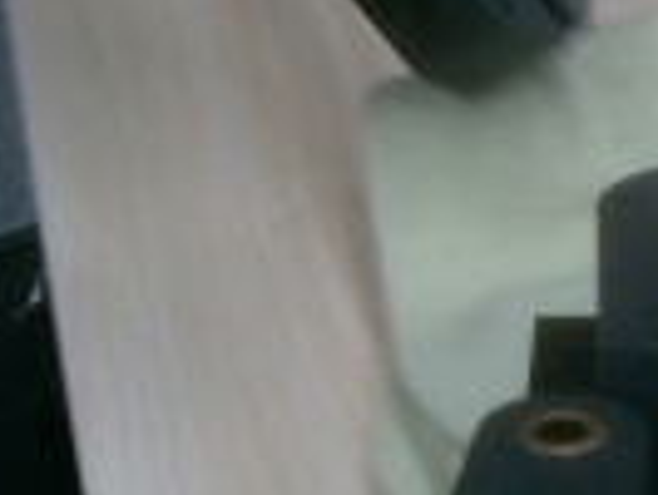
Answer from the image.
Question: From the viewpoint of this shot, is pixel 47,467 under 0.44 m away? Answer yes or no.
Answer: yes

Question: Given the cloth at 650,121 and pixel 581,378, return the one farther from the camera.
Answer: That would be the cloth at 650,121.

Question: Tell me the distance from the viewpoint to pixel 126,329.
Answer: Its depth is about 20.1 cm.

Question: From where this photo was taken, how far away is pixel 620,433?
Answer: I'd estimate 6.3 cm.

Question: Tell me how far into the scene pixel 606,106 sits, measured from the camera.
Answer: Depth: 19.4 cm.

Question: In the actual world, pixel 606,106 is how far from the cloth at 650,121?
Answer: approx 0.9 cm

